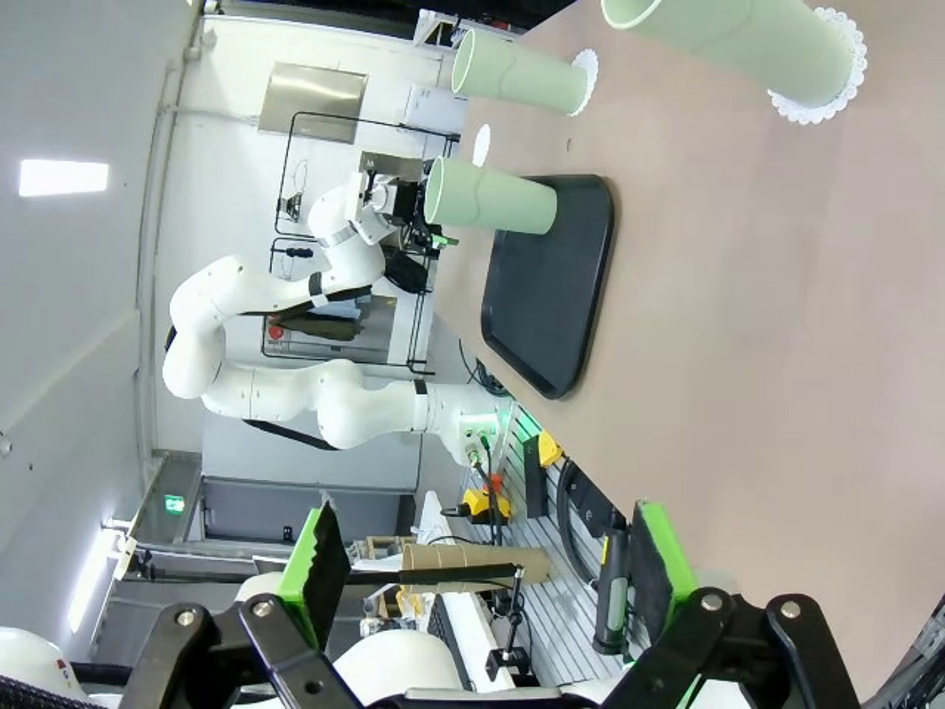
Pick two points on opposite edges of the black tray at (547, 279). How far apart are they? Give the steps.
Real span ≈ 26.3 cm
Edges: (525, 376), (565, 177)
Span in pixels = √((565 - 525)² + (376 - 177)²) = 203 px
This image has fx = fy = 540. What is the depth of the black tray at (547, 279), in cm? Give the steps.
Distance from the camera = focal length · real span / span in pixels = 540 · 26.3 / 203 = 70.0 cm
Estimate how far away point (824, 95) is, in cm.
26.8
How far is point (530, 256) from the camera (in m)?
0.737
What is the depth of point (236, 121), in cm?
368.3
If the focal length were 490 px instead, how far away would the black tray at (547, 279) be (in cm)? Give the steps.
Distance from the camera = focal length · real span / span in pixels = 490 · 26.3 / 203 = 63.5 cm
